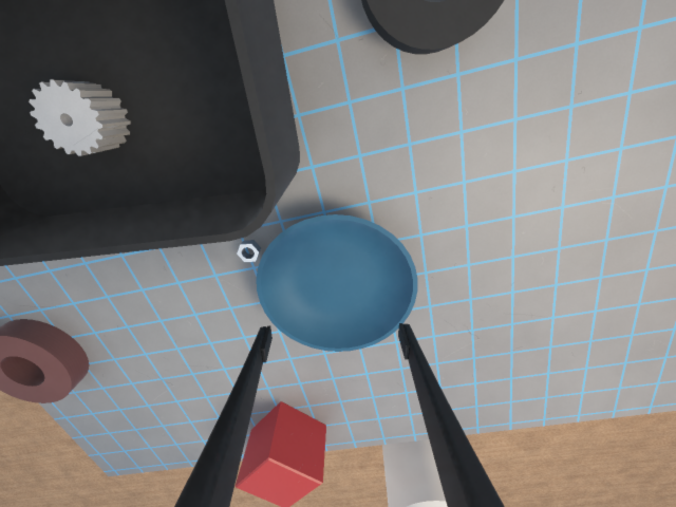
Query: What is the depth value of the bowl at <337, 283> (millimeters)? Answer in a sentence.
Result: The camera is separated from the bowl at <337, 283> by 218 mm.
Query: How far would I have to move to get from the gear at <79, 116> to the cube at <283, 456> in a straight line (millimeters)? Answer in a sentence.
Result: distance from the gear at <79, 116> to the cube at <283, 456> is roughly 254 mm
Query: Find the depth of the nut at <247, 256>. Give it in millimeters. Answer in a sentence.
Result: Looking through the camera, the nut at <247, 256> is about 211 mm away.
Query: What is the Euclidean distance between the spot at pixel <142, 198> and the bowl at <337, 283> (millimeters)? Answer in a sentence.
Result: The Euclidean distance from the spot at pixel <142, 198> to the bowl at <337, 283> measures 135 mm.
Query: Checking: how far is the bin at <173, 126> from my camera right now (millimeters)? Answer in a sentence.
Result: From where the picture was taken, the bin at <173, 126> is about 176 mm away.
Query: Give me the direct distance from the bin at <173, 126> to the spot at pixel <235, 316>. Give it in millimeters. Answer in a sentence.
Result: The Euclidean distance from the bin at <173, 126> to the spot at pixel <235, 316> measures 135 mm.
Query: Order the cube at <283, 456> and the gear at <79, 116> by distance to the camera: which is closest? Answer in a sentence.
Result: Comparing the cube at <283, 456> and the gear at <79, 116>, the smaller distance from the camera belongs to the gear.
